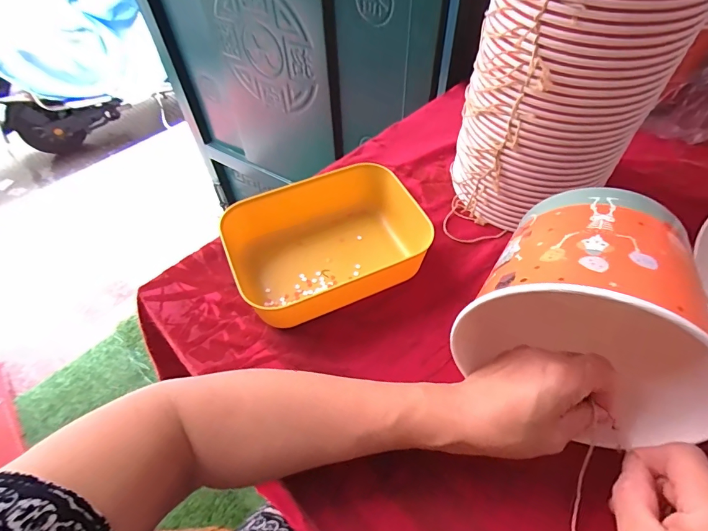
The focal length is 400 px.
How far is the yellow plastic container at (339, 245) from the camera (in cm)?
41.4
